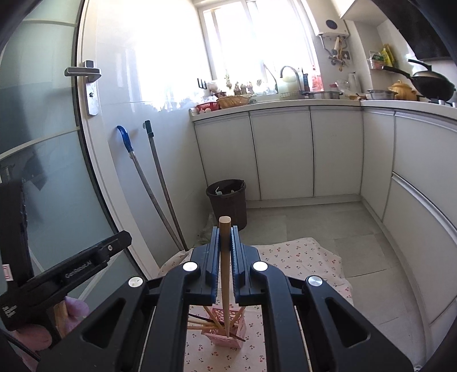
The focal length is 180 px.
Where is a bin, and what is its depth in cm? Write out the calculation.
Position in the image: (230, 204)
Edge pixels: (211, 205), (245, 204)
Apparent size = sqrt((245 - 211)^2 + (205 - 204)^2) = 34 px
True size: about 21.6 cm
Depth = focal length * true size / apparent size = 180 * 21.6 / 34 = 114.4 cm
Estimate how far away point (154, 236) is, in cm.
74.3
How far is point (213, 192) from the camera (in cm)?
120.4
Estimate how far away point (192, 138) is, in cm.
118.0
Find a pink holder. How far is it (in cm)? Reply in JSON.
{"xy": [218, 337], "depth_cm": 26.2}
